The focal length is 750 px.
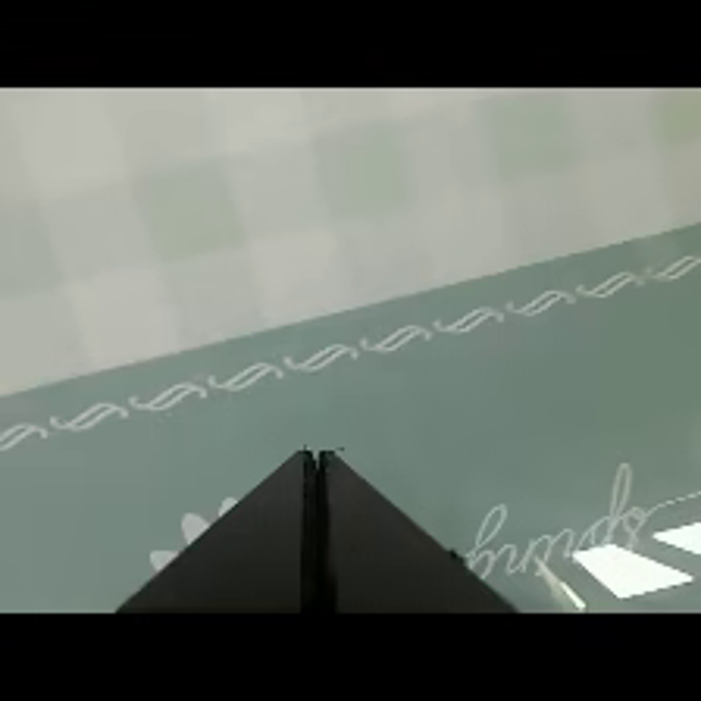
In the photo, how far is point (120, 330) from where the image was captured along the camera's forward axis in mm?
318

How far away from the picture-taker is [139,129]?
30.8 centimetres

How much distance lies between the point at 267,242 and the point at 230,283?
0.02 meters

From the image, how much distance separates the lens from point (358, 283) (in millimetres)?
329

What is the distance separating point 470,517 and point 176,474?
0.14 metres

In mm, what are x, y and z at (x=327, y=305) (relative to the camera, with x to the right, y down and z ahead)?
(0, -25, 328)

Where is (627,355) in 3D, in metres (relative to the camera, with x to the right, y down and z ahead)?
(0.140, -0.003, 0.351)

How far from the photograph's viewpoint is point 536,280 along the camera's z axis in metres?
0.34

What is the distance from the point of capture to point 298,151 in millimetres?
318

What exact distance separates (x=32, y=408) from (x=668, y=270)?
0.29 metres

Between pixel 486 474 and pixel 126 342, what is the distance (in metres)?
0.17

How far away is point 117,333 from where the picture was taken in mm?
318

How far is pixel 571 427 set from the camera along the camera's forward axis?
35.1 cm

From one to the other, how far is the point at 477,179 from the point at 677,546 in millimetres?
204

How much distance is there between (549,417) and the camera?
0.35 meters

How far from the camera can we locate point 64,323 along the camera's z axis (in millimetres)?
314

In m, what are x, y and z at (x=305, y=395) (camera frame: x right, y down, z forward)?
(-0.009, 0.015, 0.332)
